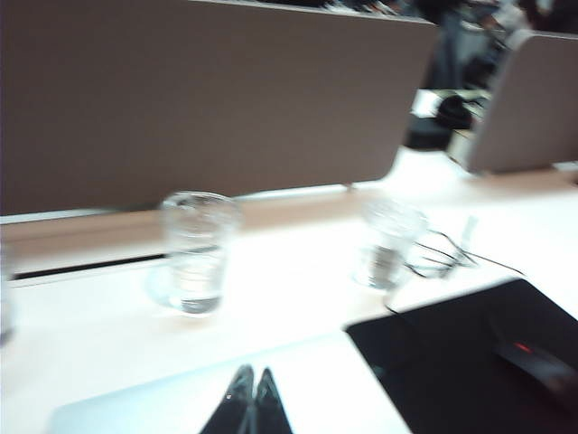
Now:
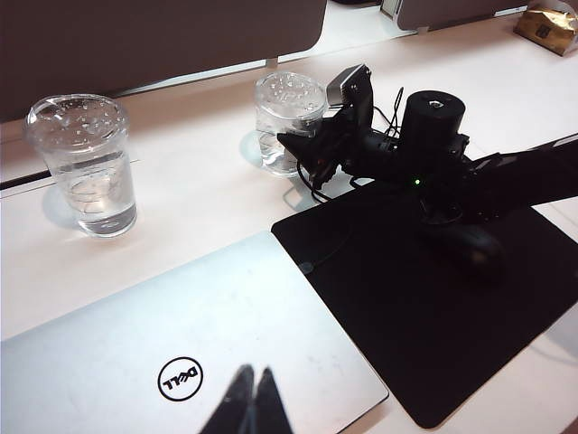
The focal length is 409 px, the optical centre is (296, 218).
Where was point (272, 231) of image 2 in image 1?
[347, 331]
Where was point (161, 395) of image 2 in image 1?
out of view
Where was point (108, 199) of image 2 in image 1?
[207, 281]
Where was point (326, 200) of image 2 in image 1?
[397, 311]
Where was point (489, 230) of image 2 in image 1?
[568, 363]
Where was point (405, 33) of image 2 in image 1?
[470, 176]
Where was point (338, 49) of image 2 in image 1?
[407, 182]
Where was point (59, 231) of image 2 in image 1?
[155, 307]
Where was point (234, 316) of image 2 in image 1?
[307, 409]
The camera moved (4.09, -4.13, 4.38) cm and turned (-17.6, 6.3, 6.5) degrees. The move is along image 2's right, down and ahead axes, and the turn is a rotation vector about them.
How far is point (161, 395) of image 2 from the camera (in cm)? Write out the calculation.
In image 1: out of view, so can't triangulate
Depth by eye ≈ 37.0 cm
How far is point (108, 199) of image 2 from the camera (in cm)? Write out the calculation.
In image 1: (207, 281)
Lens distortion: small
With the camera's turn undone = (207, 281) rotated by (17.6, -6.3, -6.5) degrees = (159, 167)
Parallax in x = 159 - 108 = 51 px
Pixels from centre = 159 - 296 = -137 px
Depth = (focal length × move right - pixels from centre × move ahead) / parallax = (409 × 4.09 - (-137) × 4.38) / 51 = (1672.81 - (-600.06)) / 51 = 2272.87 / 51 = 44.6 cm
